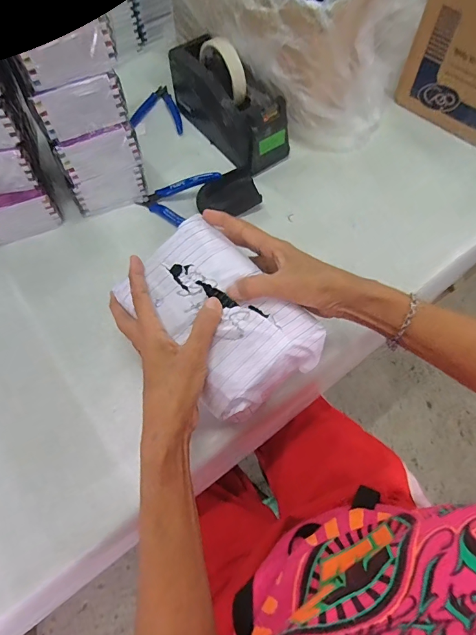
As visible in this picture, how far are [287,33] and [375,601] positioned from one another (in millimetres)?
558

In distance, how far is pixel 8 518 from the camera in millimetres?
374

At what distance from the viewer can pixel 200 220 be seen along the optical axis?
391 mm

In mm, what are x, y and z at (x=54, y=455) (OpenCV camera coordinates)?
(-189, 142, 401)

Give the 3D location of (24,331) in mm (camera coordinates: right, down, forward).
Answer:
(-247, 16, 451)

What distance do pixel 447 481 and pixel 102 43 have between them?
1.281 meters

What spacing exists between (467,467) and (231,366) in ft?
3.576

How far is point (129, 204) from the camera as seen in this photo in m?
0.536

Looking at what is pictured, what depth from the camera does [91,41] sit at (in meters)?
0.379

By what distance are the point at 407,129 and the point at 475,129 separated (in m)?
0.089

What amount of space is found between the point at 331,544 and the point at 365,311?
21.7 centimetres

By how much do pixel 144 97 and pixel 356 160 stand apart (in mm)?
354

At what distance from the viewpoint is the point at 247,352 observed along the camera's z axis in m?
0.338

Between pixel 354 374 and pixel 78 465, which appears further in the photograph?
pixel 354 374

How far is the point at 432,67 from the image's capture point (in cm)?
53.7

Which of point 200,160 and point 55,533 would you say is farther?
point 200,160

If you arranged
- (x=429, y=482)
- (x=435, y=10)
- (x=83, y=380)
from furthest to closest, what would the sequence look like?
1. (x=429, y=482)
2. (x=435, y=10)
3. (x=83, y=380)

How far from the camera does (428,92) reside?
0.563 metres

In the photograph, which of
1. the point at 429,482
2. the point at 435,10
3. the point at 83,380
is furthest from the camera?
the point at 429,482

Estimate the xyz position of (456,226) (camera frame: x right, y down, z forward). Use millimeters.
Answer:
(285, -119, 508)

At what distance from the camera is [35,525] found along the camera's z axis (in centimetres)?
37.3

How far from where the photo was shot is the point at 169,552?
0.285m

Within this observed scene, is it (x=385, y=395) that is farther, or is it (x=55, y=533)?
(x=385, y=395)
